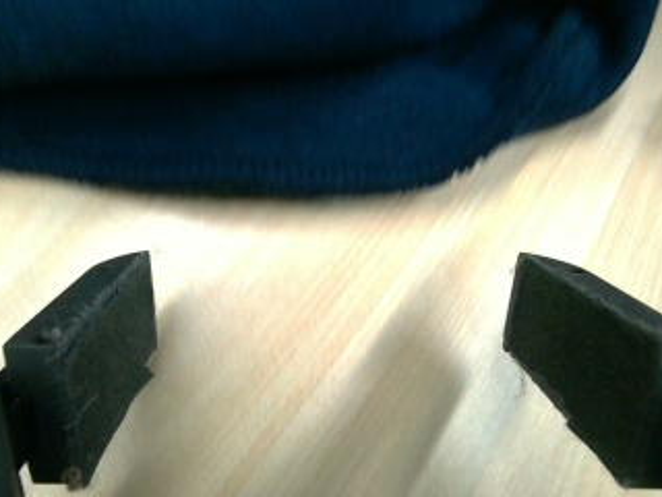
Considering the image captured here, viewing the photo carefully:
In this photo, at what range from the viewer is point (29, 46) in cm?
9.7

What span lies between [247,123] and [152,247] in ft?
0.142

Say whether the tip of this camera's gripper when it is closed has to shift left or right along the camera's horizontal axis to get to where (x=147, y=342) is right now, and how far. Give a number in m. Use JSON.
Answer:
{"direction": "left", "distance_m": 0.040}

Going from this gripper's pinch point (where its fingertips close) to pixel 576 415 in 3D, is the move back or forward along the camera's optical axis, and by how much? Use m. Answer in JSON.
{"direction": "back", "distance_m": 0.033}

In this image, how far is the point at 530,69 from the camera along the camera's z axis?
0.457 feet

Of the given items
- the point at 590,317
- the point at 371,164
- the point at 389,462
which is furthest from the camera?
the point at 371,164

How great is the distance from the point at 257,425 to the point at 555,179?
0.377ft

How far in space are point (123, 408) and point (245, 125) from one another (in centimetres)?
8.0

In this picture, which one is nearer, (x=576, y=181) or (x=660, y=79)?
(x=576, y=181)

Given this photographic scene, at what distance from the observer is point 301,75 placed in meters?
0.130

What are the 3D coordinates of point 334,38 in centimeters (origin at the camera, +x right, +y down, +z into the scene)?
(0.1, -5.6, 11.9)

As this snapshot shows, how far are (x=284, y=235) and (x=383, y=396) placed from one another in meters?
0.048

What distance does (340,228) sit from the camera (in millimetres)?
124

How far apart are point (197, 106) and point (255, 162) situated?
0.023m

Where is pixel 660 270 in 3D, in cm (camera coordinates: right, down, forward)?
(9.6, 0.6, 14.0)

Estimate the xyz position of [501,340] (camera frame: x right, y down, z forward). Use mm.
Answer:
(44, 24, 121)

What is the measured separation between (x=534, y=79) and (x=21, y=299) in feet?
0.498

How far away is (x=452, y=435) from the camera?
0.358ft

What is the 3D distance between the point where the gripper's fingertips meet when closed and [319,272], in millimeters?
5

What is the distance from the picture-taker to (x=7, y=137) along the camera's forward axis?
0.359 feet

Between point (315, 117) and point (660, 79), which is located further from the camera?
point (660, 79)

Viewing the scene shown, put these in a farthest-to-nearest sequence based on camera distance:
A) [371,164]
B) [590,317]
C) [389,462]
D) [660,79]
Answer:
[660,79] → [371,164] → [389,462] → [590,317]

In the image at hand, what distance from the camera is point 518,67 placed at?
142 mm

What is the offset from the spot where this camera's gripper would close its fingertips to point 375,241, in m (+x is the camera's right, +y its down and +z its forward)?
(0.012, -0.010, 0.011)

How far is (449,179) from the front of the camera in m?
0.137

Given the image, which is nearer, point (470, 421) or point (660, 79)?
point (470, 421)

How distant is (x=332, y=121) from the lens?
0.129 m
